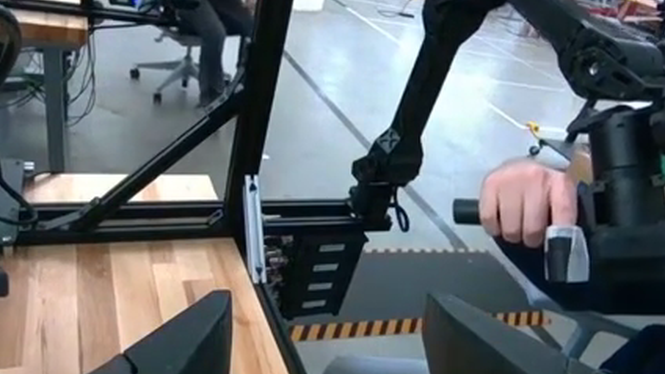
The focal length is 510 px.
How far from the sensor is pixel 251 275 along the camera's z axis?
712mm

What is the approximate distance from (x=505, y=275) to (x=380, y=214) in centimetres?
178.3

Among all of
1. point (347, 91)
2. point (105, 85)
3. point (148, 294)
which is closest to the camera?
point (148, 294)

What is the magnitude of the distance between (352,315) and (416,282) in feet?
1.39

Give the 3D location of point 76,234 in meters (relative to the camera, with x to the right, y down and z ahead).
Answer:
(-0.356, 0.066, 0.675)

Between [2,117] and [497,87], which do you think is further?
[497,87]

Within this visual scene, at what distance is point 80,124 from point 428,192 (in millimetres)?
2002

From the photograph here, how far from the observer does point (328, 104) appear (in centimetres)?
390.9

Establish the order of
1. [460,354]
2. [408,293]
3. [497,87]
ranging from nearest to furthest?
[460,354]
[408,293]
[497,87]

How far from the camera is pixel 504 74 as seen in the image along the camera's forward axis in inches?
226.92

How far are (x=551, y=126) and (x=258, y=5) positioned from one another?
14.949 ft

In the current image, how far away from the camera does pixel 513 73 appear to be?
5876 millimetres

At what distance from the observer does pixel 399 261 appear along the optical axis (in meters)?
2.34

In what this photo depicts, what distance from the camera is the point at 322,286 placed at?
0.90 m

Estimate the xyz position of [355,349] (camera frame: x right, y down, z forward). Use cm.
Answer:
(8.3, 60.6, 186.7)

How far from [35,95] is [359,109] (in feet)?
7.31

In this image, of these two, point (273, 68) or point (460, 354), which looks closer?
point (460, 354)

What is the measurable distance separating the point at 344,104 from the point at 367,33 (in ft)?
6.72

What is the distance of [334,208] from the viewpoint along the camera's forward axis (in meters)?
0.89

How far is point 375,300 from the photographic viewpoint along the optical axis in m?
2.05

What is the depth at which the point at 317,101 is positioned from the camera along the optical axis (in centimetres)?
391.3

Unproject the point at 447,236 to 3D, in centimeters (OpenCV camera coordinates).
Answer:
(59.9, 26.4, 271.7)

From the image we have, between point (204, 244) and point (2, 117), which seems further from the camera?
point (2, 117)
